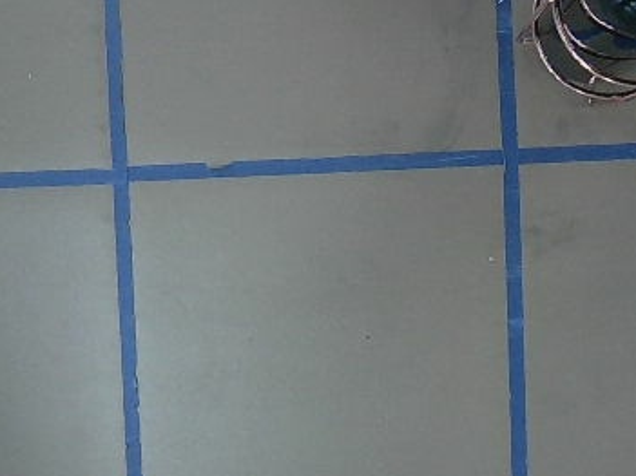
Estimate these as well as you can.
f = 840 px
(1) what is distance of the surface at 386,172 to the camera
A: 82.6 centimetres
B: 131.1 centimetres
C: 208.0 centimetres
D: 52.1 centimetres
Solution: D
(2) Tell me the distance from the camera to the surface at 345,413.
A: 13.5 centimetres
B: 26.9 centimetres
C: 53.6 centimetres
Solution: C
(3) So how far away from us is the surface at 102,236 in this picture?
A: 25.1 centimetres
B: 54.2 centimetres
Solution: B
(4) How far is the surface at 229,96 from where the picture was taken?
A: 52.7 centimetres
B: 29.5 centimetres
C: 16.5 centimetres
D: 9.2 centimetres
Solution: A
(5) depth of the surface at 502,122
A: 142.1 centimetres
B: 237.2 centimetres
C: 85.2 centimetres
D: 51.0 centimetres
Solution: D
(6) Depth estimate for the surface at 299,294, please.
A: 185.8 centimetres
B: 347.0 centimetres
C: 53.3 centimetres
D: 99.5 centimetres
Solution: C
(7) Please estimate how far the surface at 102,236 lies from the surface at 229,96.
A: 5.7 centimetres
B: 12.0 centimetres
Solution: B
